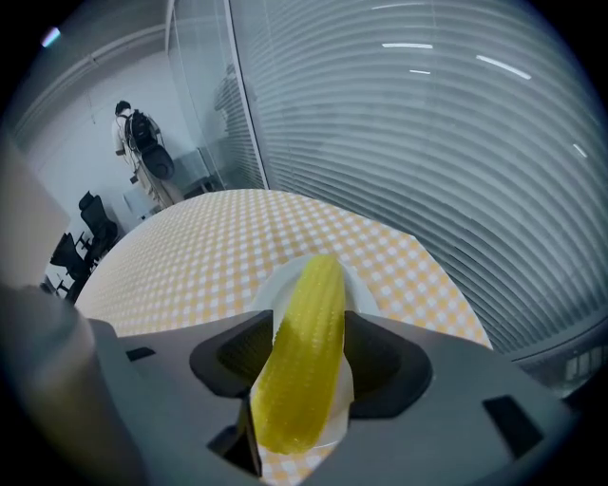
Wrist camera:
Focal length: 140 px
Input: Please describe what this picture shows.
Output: A gripper holds a yellow corn cob above a white plate on a table with a checked cloth, while a person with a black backpack stands in the background near a glass partition with blinds.
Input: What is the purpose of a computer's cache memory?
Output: Cache memory stores frequently used data so that the processor can access it more quickly.
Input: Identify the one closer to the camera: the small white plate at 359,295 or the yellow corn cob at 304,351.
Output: The yellow corn cob
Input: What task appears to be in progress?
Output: Picking up or placing an item of food
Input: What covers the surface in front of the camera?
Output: A yellow and white checked tablecloth
